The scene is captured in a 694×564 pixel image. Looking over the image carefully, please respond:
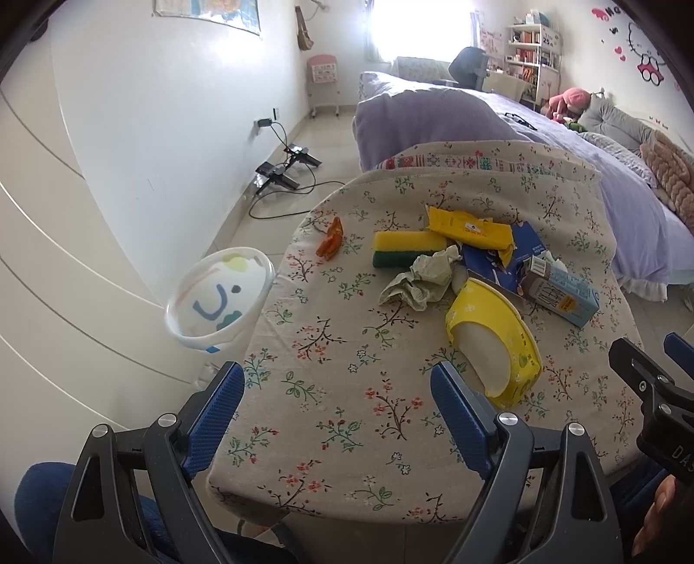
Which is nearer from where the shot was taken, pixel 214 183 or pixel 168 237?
pixel 168 237

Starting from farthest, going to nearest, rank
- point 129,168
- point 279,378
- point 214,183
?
1. point 214,183
2. point 129,168
3. point 279,378

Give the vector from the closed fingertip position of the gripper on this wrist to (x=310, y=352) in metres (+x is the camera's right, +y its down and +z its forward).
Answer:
(-0.030, 0.026, 0.135)

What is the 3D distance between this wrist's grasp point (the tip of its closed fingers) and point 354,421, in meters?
0.12

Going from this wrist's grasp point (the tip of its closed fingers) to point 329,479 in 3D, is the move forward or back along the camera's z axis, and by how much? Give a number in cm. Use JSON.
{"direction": "forward", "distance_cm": 5.1}

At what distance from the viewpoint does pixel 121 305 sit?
341 mm

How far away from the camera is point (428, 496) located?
0.534 ft

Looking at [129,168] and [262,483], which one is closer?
[262,483]

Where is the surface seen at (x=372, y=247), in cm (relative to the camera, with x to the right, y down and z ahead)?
(4.5, -6.3, 36.7)

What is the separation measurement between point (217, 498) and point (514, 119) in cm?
94.1

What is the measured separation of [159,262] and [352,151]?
135.6 centimetres

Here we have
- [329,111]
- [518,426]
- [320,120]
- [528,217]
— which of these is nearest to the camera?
[518,426]

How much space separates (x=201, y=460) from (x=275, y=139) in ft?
5.75

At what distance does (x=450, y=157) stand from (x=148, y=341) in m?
0.60

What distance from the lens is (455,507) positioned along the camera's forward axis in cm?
15.1

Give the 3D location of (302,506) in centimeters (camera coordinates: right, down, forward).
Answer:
(-3.1, 17.6, 16.5)

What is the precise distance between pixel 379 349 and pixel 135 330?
42.2 cm

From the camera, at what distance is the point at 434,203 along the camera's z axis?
0.36 metres

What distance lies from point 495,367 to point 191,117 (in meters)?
0.98

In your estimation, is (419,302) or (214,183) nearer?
(419,302)

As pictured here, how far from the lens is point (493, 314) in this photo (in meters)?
0.20

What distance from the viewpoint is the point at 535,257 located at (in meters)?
0.27

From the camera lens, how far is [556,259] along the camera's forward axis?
11.46 inches

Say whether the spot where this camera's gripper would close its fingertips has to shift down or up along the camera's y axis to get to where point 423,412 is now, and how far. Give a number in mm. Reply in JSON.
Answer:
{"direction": "down", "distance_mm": 73}

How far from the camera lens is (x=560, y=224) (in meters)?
0.30

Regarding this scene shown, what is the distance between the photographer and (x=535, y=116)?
0.75m

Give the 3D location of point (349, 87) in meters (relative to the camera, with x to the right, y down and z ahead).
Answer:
(0.107, -2.273, 2.322)
